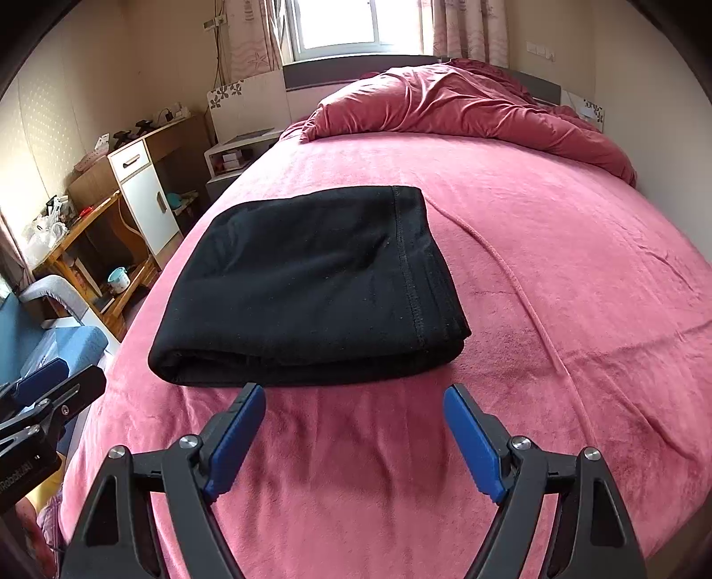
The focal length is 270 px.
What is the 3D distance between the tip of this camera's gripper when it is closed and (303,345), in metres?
0.071

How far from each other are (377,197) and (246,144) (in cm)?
162.0

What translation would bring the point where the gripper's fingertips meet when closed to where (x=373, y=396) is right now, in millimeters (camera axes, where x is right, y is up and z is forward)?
(16, -38, 98)

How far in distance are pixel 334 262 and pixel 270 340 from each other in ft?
0.322

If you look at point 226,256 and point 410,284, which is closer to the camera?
point 410,284

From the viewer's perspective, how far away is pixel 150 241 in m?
1.125

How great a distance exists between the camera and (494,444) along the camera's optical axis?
0.071 meters

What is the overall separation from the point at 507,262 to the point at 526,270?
0.028 m

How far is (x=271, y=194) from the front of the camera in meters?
0.526

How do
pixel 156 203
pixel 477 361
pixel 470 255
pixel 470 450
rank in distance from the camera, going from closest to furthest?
pixel 470 450, pixel 477 361, pixel 470 255, pixel 156 203

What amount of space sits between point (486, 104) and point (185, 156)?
195.6 centimetres

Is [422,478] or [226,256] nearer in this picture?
[422,478]

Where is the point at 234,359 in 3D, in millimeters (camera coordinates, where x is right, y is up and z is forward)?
(-99, -41, 209)

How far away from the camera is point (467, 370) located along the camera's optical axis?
227mm

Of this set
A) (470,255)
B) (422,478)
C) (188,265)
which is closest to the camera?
(422,478)

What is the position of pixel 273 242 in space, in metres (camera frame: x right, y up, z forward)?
(-0.083, 0.070, 0.271)

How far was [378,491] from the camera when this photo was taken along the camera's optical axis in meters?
0.174

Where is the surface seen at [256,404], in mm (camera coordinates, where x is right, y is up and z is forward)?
(-41, -40, 106)

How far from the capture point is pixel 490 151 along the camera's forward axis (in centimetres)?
68.7

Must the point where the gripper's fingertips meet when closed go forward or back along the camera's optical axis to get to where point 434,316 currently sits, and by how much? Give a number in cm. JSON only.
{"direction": "forward", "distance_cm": 5.7}

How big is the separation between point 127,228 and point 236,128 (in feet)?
3.306

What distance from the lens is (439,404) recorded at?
8.45 inches

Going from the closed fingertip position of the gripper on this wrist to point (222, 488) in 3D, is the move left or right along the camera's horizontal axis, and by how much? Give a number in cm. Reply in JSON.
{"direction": "left", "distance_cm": 4.0}

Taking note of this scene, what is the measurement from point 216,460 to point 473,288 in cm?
29.1

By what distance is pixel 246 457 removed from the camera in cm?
19.7

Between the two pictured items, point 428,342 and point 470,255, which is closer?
point 428,342

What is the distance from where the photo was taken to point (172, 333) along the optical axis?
0.199m
